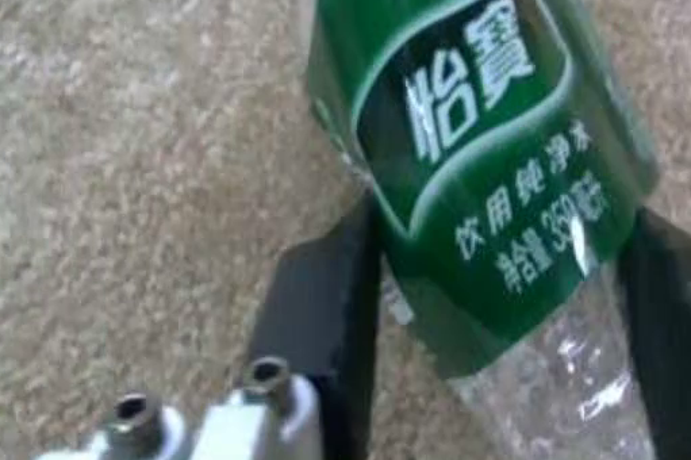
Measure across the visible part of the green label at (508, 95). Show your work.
True span ≈ 4.5 cm
Endpoints: (366, 167), (600, 50)
Apparent span = √((600 − 366)² + (167 − 50)²) = 262 px
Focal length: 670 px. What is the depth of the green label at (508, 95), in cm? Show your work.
Distance = focal length × true span ÷ apparent span = 670 × 4.5 ÷ 262 = 11.5 cm
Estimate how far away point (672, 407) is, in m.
0.105
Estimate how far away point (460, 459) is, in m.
0.152
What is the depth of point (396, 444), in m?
0.152
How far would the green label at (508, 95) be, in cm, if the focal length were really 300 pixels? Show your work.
Distance = focal length × true span ÷ apparent span = 300 × 4.5 ÷ 262 = 5.2 cm
